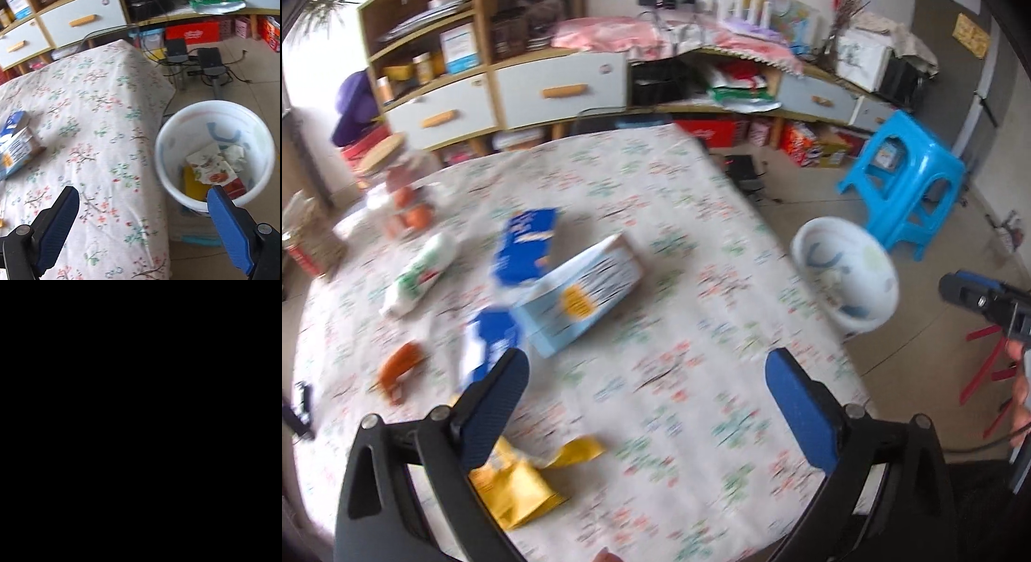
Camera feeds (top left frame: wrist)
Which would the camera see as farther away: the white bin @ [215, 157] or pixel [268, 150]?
The white bin @ [215, 157]
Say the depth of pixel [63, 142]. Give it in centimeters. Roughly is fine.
35 cm
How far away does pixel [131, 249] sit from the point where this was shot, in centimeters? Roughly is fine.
22 cm
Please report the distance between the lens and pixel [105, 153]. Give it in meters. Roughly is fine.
0.32 m
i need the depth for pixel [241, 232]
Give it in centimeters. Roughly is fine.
7 cm
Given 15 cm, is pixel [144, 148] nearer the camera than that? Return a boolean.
False
